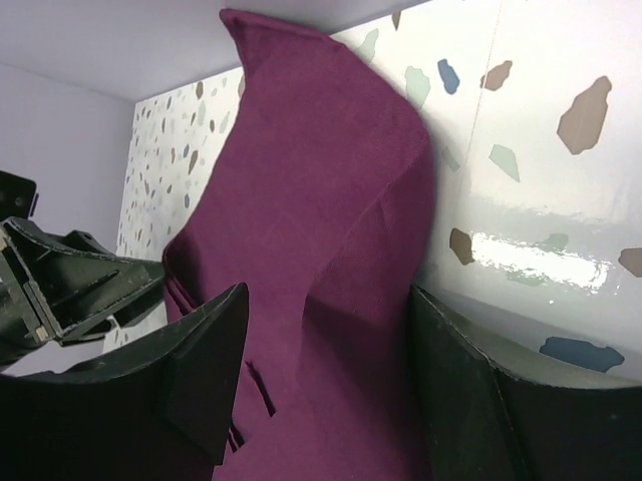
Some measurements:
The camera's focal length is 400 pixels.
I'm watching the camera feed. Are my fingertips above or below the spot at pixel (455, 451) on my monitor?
above
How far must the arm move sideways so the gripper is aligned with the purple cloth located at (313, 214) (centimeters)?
left by 0.7 cm
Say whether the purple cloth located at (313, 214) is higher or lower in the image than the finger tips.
higher
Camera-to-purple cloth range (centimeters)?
20.0 cm
